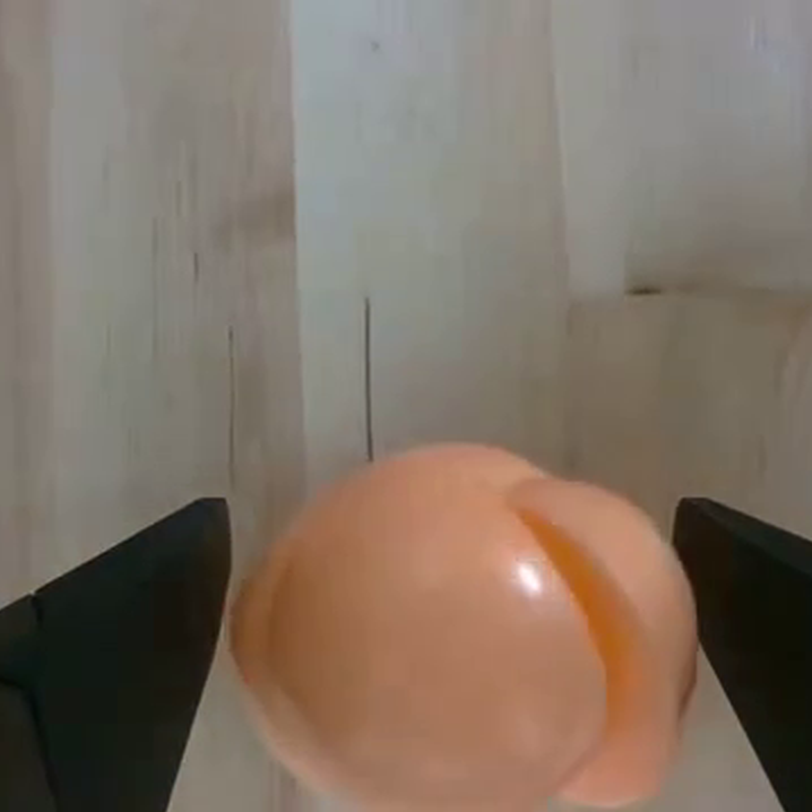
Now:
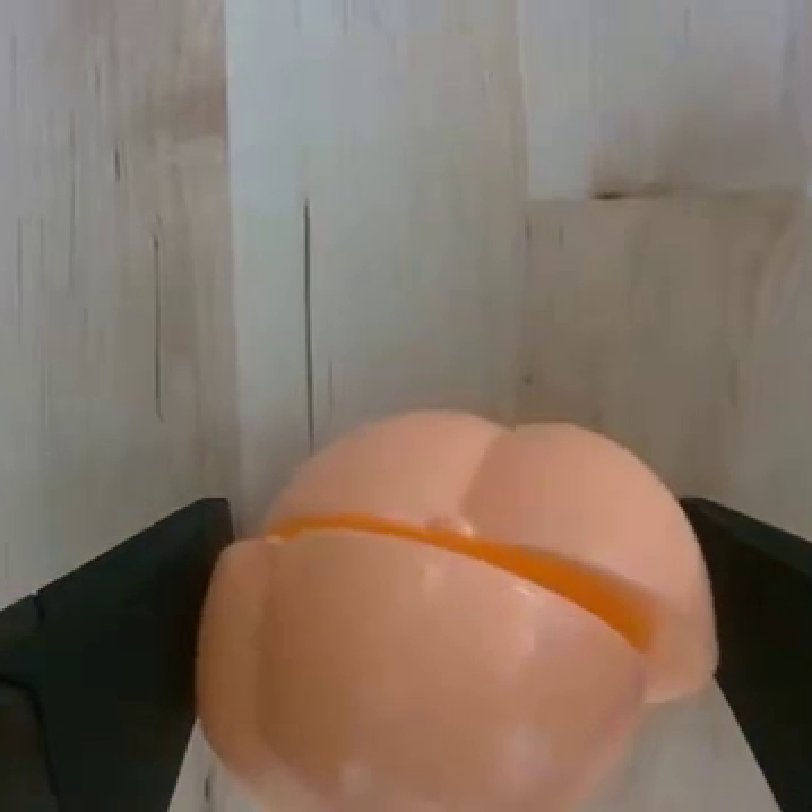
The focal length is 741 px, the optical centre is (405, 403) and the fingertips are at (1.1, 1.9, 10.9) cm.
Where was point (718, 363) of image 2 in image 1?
[744, 441]
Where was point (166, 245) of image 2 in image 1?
[239, 334]
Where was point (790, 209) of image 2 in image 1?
[810, 304]
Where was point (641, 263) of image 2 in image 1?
[671, 352]
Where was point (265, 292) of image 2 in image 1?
[329, 375]
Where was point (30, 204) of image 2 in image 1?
[119, 299]
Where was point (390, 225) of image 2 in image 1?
[443, 315]
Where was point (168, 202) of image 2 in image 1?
[242, 296]
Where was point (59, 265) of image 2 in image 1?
[144, 350]
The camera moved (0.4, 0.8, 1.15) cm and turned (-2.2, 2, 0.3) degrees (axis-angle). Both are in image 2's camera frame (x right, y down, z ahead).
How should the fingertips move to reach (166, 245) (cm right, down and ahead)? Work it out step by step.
Same point in image 1: (239, 334)
Lens distortion: small
Without the rotation = (239, 334) rotated by (2.2, -2, -0.3) degrees = (210, 305)
Shift in y = 305 - 245 = 60 px
Pixels from centre = 305 - 403 = -98 px
Depth = (focal length * move down - pixels from centre * move ahead) / shift = (741 * 0.8 - (-98) * 1.15) / 60 = (592.8 - (-112.7)) / 60 = 705.5 / 60 = 11.8 cm
Right of the camera = (x - centre x) * depth / focal length = (166 - 405) * 11.8 / 741 = -3.8 cm
Down from the camera = (y - centre y) * depth / focal length = (245 - 403) * 11.8 / 741 = -2.5 cm
Offset = (right, down, depth) - fingertips = (-3.8, -2.5, 11.8) - (1.1, 1.9, 10.9) = (-4.9, -4.4, 0.9) cm
If I closed now, would that point be between the fingertips? no
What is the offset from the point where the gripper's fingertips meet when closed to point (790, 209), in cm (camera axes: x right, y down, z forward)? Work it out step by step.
Same point in image 1: (810, 304)
Lens distortion: small
Without the rotation = (810, 304) rotated by (2.2, -2, -0.3) degrees = (779, 275)
Shift in y = 275 - 209 = 66 px
Pixels from centre = 275 - 403 = -128 px
Depth = (focal length * move down - pixels from centre * move ahead) / shift = (741 * 0.8 - (-128) * 1.15) / 66 = (592.8 - (-147.2)) / 66 = 740 / 66 = 11.2 cm
Right of the camera = (x - centre x) * depth / focal length = (790 - 405) * 11.2 / 741 = 5.8 cm
Down from the camera = (y - centre y) * depth / focal length = (209 - 403) * 11.2 / 741 = -2.9 cm
Offset = (right, down, depth) - fingertips = (5.8, -2.9, 11.2) - (1.1, 1.9, 10.9) = (4.7, -4.8, 0.3) cm
If I closed now, would that point be between the fingertips? no
